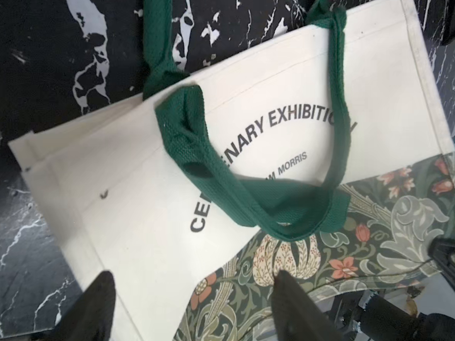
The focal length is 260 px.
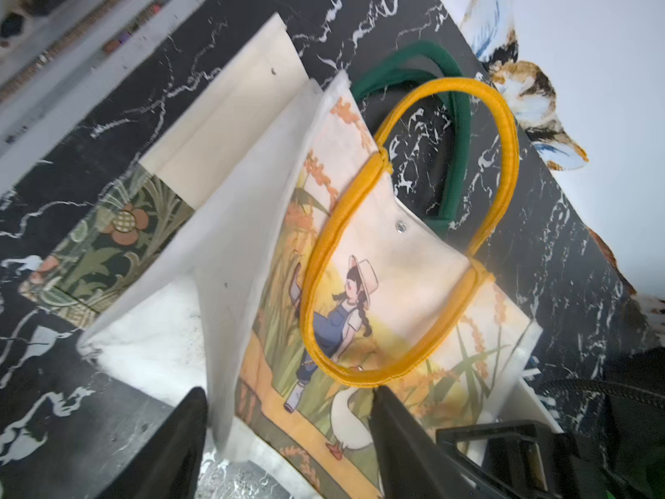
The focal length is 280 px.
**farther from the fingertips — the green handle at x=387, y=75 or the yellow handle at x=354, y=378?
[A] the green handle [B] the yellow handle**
[A] the green handle

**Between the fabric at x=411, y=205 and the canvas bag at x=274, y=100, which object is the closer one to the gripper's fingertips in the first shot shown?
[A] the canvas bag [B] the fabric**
[A] the canvas bag

